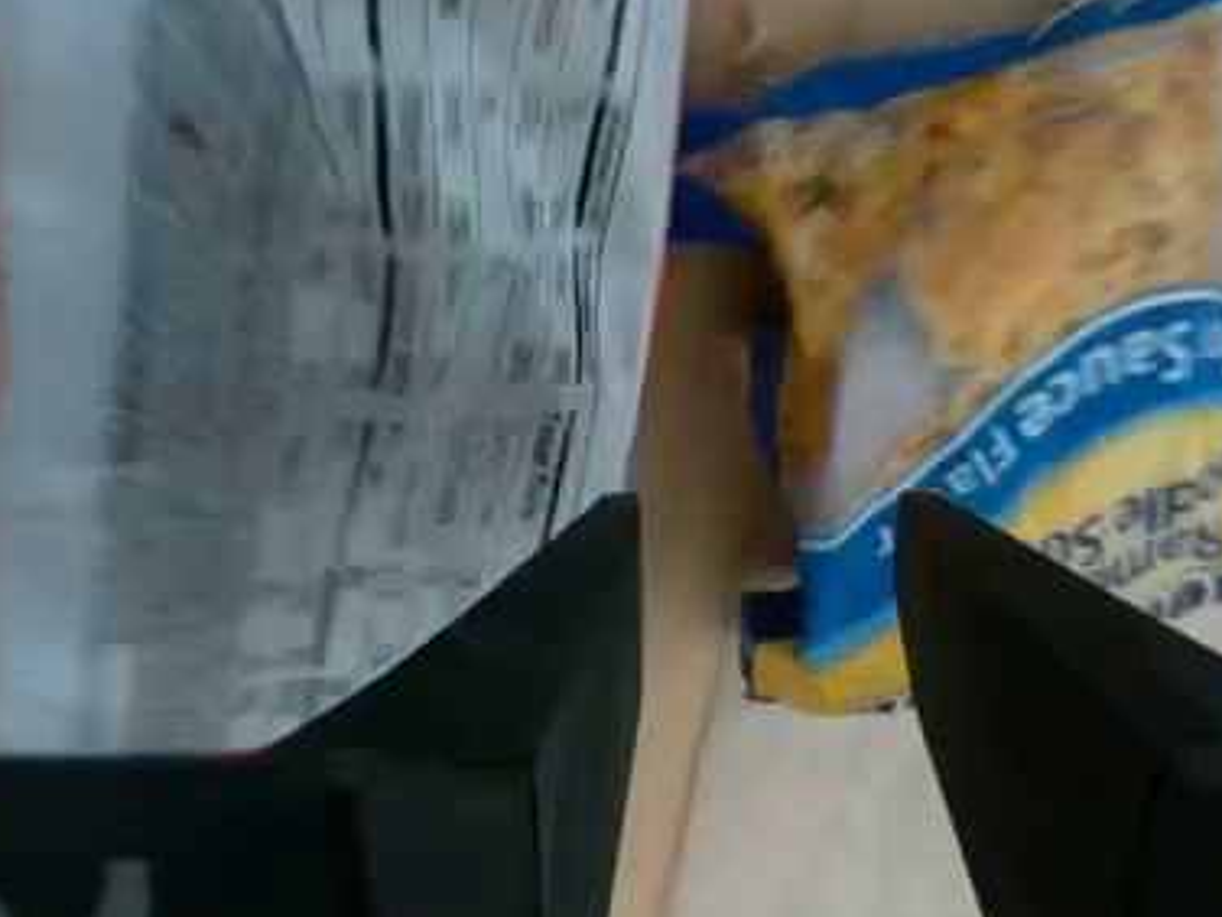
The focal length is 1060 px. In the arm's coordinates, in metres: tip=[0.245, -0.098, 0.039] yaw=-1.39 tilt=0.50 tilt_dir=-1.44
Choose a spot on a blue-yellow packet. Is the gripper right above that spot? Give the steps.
Blue-yellow packet: at (1077, 317)
Where the gripper would land: (666, 433)
Gap right in the image ~ 0.063 m
Gap up in the image ~ 0.006 m
Image right, in the arm's axes = (cos(yaw), sin(yaw)) = (cos(-1.39), sin(-1.39)) = (0.180, -0.984)
Image up, in the arm's axes = (-sin(yaw), cos(yaw)) = (0.984, 0.180)
Move = gap right * image right + gap up * image up = 0.063 * (0.180, -0.984) + 0.006 * (0.984, 0.180) = (0.017, -0.061) m
Goal = tip + move = (0.245, -0.098) + (0.017, -0.061) = (0.262, -0.159) m
Length of the move = sqrt(0.017**2 + (-0.061)**2) = 0.063 m
Lined up (within 0.02 m)? 0.063 >= 0.02, so no
